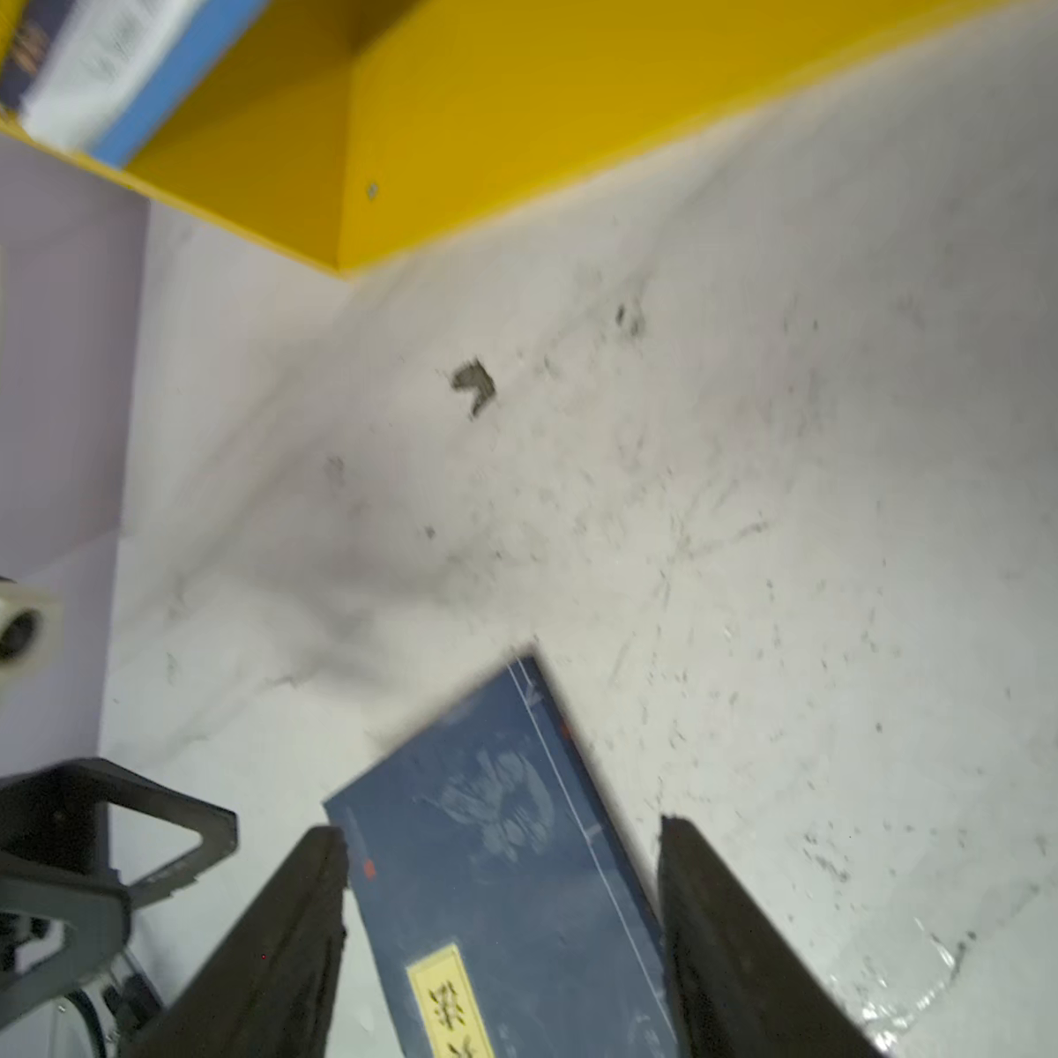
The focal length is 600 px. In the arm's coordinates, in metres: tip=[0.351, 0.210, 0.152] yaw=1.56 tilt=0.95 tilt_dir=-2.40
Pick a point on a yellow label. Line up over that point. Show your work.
Yellow label: pixel (440, 982)
Going straight down, the gripper lands at: (773, 734)
Offset right in the image ~ -0.133 m
Offset up in the image ~ -0.105 m
Image right, in the arm's axes = (cos(yaw), sin(yaw)) = (cos(1.56), sin(1.56)) = (0.011, 1.000)
Image up, in the arm's axes = (-sin(yaw), cos(yaw)) = (-1.000, 0.011)
Move = offset right * image right + offset up * image up = -0.133 * (0.011, 1.000) + (-0.105) * (-1.000, 0.011) = (0.104, -0.134) m
Goal = tip + move = (0.351, 0.210) + (0.104, -0.134) = (0.455, 0.076) m
Length of the move = sqrt(0.104**2 + (-0.134)**2) = 0.170 m
Lined up already (within 0.02 m)? 0.170 >= 0.02, so no
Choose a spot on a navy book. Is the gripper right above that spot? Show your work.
Navy book: pixel (493, 875)
Going straight down, the gripper lands at: (773, 734)
Offset right in the image ~ -0.108 m
Offset up in the image ~ -0.062 m
Image right, in the arm's axes = (cos(yaw), sin(yaw)) = (cos(1.56), sin(1.56)) = (0.011, 1.000)
Image up, in the arm's axes = (-sin(yaw), cos(yaw)) = (-1.000, 0.011)
Move = offset right * image right + offset up * image up = -0.108 * (0.011, 1.000) + (-0.062) * (-1.000, 0.011) = (0.061, -0.109) m
Goal = tip + move = (0.351, 0.210) + (0.061, -0.109) = (0.412, 0.101) m
Length of the move = sqrt(0.061**2 + (-0.109)**2) = 0.125 m
Lined up (within 0.02 m)? 0.125 >= 0.02, so no
